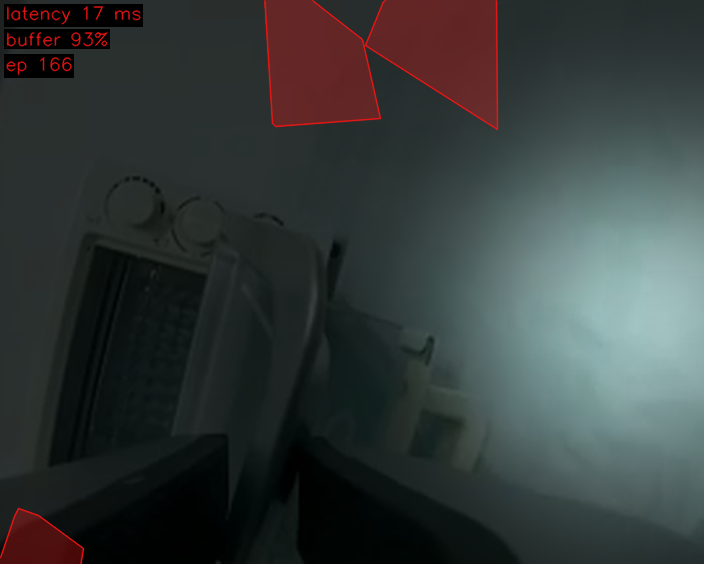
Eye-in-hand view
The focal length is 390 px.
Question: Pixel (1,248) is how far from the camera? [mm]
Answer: Maybe 531 millimetres.

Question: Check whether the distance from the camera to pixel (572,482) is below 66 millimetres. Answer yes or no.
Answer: no

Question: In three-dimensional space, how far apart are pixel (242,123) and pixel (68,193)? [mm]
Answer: About 328 millimetres.

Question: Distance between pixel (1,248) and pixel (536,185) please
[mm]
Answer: Roughly 792 millimetres.

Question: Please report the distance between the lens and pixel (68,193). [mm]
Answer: It's roughly 546 millimetres from the lens.

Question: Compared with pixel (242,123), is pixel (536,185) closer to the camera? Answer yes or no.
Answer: yes

